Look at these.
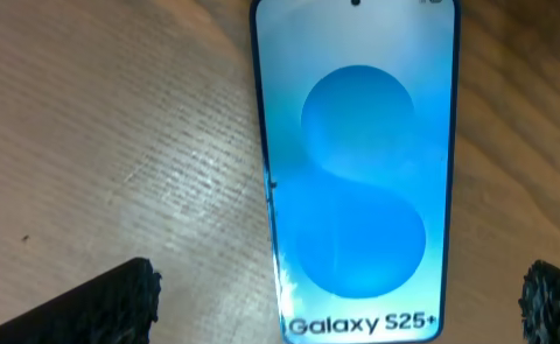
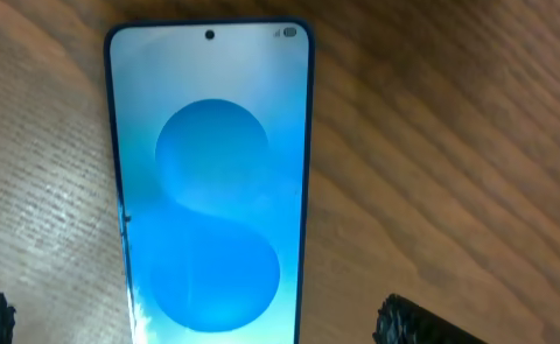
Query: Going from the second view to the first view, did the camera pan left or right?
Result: Left
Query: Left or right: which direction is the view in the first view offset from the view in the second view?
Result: Left
